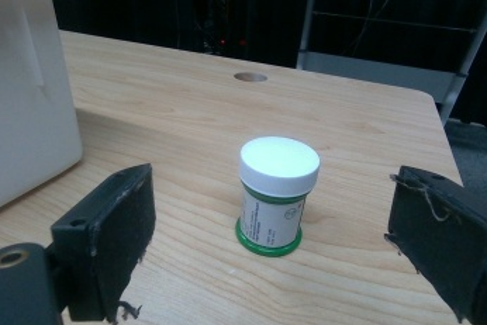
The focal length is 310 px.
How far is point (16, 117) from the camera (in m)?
0.177
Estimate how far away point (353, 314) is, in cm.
14.4
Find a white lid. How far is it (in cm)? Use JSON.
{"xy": [280, 162], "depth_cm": 15.1}
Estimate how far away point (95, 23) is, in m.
1.659
